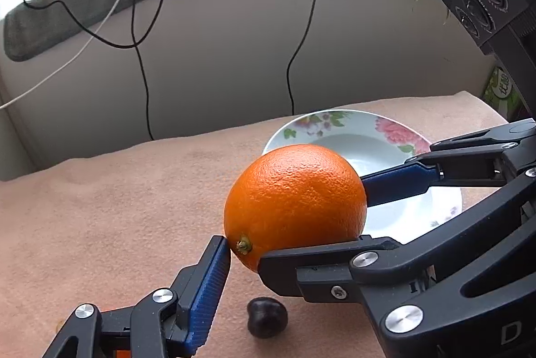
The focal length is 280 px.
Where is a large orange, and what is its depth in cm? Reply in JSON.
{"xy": [298, 195], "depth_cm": 10.6}
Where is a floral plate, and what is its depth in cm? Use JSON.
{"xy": [374, 142], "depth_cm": 28.3}
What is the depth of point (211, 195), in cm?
23.9
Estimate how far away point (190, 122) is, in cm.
42.9
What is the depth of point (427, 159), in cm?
13.9
